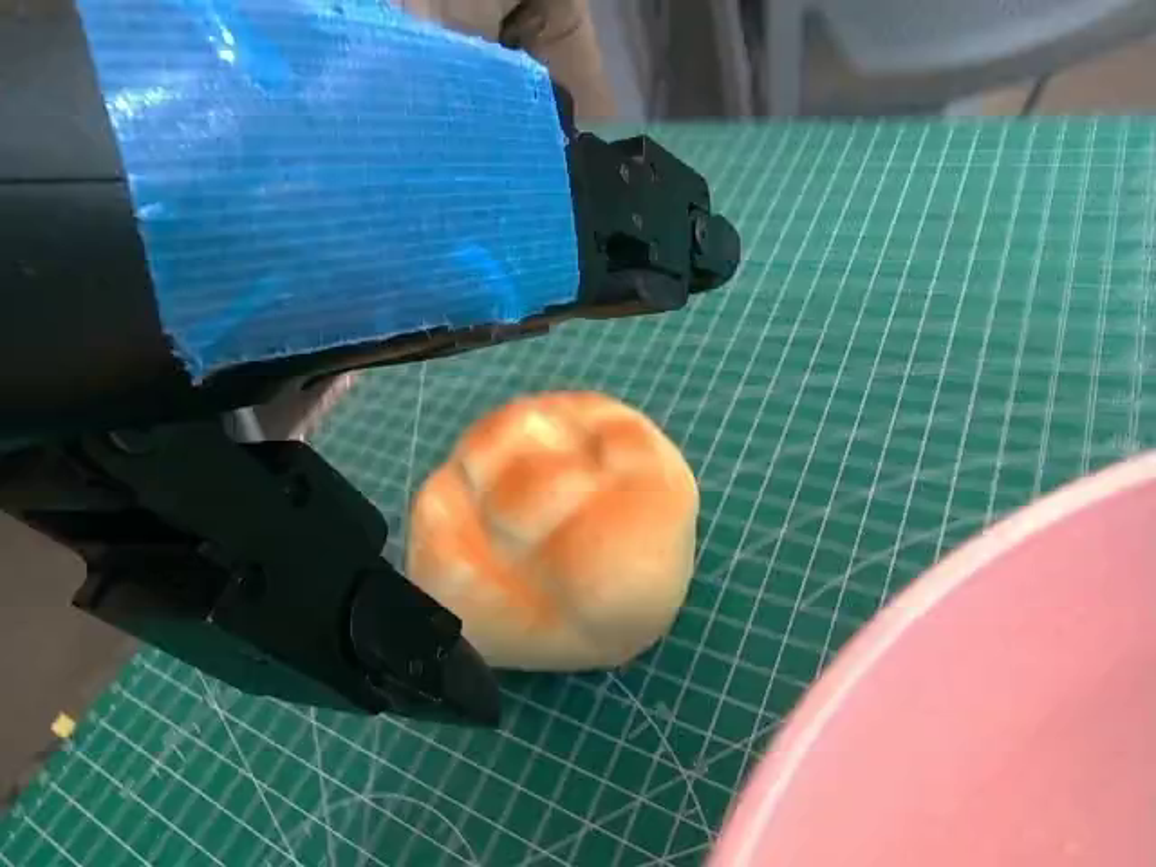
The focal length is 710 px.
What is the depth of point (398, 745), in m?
0.189
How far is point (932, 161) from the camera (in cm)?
28.0
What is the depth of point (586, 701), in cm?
18.2
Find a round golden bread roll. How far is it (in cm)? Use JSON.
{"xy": [551, 528], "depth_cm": 16.6}
